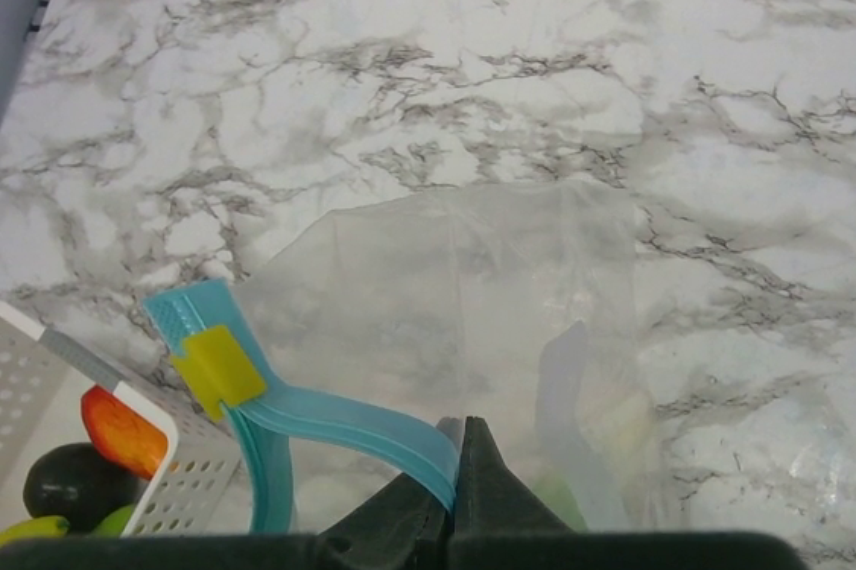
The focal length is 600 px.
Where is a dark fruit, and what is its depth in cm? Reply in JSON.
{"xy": [73, 482], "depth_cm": 40.9}
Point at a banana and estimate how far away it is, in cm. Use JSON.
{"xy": [38, 523], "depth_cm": 39.0}
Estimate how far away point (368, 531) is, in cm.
8.0
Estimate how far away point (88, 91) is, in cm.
56.2
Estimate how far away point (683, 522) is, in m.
0.364
